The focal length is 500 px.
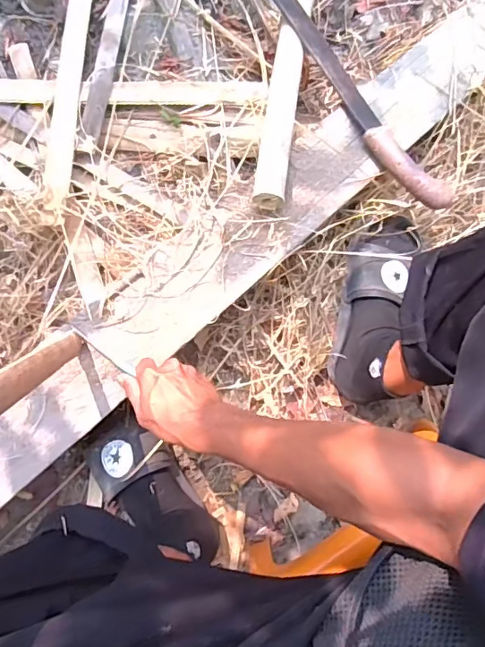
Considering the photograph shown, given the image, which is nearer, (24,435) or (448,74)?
(24,435)

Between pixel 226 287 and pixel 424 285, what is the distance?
22.3 centimetres

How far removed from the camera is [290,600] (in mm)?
393

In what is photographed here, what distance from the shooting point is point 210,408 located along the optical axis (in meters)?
0.47

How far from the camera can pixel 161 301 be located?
22.96 inches

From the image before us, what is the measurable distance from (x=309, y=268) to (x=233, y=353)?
154 mm

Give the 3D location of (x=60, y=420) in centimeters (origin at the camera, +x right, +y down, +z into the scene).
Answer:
(-20.3, 10.7, 56.9)

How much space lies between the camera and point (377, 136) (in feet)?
1.96

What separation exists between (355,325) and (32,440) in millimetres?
416

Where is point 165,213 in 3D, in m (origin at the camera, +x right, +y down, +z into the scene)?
(-0.109, -0.158, 0.701)

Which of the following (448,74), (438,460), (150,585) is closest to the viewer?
(438,460)

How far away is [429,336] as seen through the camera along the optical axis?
0.52m

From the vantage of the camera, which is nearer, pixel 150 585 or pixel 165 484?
pixel 150 585

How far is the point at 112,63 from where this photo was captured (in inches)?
28.11

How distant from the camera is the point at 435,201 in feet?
1.99

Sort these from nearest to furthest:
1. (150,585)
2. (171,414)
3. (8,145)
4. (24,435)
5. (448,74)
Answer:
(150,585) → (171,414) → (24,435) → (448,74) → (8,145)

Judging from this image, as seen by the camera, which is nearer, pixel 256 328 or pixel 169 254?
pixel 169 254

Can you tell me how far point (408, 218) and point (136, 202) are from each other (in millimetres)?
385

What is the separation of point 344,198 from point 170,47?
388 mm

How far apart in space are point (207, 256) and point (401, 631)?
1.335 ft

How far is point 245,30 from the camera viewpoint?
2.512ft

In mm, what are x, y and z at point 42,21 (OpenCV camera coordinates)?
(-327, -493, 779)

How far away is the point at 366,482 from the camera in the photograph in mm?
330
